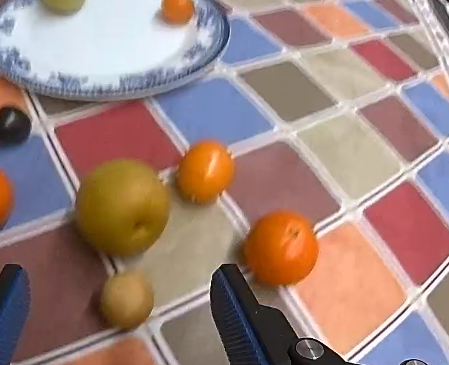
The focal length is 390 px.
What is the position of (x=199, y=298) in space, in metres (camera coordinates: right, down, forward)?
(-0.011, 0.061, 0.201)

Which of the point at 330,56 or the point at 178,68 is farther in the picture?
the point at 330,56

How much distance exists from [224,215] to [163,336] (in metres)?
0.08

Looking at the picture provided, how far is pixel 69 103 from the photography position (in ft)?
0.86

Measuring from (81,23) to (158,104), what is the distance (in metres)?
0.13

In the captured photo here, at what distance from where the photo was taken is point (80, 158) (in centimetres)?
23.5

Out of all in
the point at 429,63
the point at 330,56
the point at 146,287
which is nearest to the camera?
the point at 146,287

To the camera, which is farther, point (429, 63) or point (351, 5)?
point (351, 5)

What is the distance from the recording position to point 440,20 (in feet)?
1.68

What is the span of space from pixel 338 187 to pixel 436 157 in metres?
0.12

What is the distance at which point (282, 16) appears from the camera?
1.291ft

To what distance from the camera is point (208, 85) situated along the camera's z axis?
0.985 feet

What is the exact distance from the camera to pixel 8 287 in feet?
0.32

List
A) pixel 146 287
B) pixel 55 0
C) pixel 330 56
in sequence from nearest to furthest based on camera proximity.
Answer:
pixel 146 287 → pixel 55 0 → pixel 330 56

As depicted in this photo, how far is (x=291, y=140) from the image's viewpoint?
282 mm

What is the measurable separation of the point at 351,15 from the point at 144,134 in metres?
0.32

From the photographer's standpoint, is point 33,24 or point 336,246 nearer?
point 336,246

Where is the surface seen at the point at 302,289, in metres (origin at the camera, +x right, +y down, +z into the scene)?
(0.046, 0.060, 0.216)

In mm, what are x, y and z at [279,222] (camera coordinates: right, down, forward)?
(28, 20, 201)

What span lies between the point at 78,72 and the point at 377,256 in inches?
9.84

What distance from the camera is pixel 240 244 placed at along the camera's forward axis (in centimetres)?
22.5

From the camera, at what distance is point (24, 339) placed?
165 mm

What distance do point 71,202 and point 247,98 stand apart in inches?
6.14
